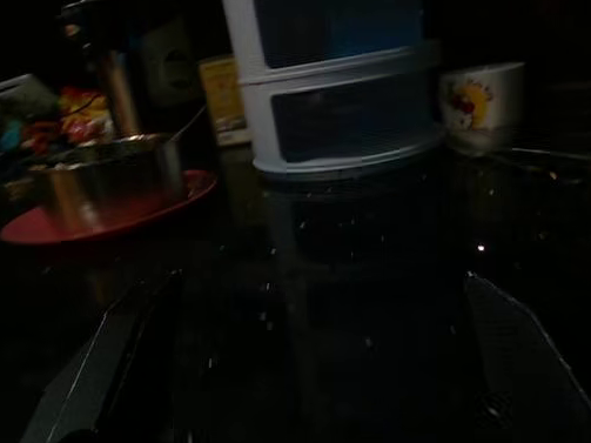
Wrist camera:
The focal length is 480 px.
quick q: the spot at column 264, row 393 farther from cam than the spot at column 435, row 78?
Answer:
No
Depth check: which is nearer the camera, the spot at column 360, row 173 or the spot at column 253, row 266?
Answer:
the spot at column 253, row 266
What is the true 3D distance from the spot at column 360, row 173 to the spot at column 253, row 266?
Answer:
It's about 21.6 cm.
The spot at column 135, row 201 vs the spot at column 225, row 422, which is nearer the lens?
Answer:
Should be the spot at column 225, row 422.
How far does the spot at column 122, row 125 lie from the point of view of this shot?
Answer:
76.7 cm from the camera.
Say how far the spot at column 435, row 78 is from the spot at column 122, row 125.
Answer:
Around 49.9 cm.
